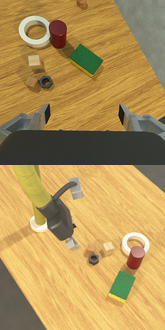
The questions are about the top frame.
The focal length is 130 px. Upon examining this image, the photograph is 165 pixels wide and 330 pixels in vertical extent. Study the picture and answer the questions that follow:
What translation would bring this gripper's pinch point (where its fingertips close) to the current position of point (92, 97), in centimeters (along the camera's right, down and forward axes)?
(3.3, 1.8, 29.9)

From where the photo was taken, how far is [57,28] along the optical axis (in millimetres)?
395

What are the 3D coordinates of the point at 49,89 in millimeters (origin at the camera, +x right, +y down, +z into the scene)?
(-111, 24, 442)

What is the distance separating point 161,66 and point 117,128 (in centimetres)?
50.7

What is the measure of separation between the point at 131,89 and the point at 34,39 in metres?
0.401

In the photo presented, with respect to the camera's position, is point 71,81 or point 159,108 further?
point 159,108

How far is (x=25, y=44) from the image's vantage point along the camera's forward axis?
46.0 centimetres

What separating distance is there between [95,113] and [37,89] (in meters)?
0.215

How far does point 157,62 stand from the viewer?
0.748 m

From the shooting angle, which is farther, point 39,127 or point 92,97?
point 92,97

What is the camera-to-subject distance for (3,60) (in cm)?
43.8

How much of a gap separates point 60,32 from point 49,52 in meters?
0.100

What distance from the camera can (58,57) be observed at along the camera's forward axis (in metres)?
0.469

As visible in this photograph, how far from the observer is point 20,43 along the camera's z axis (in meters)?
0.458

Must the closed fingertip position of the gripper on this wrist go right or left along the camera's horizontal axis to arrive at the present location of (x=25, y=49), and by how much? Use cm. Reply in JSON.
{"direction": "left", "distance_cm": 20.2}

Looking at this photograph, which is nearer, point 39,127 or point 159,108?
point 39,127

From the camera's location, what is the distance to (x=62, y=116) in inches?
16.93

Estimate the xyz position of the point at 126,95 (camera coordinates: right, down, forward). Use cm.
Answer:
(16.1, 4.6, 47.9)

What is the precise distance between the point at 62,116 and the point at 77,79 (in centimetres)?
13.8

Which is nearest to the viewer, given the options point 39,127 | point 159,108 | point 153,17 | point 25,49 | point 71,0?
point 39,127

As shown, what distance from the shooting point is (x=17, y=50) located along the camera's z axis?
1.481 feet

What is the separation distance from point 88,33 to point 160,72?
0.521 meters

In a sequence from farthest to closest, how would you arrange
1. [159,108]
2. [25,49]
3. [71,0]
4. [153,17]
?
[153,17]
[71,0]
[159,108]
[25,49]

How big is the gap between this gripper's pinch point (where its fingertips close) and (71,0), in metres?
0.519

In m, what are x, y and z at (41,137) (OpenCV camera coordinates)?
(-0.025, 0.034, 0.080)

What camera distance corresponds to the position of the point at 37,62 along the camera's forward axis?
418 millimetres

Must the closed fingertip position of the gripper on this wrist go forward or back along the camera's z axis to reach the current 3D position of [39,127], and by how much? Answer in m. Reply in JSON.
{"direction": "back", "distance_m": 0.037}
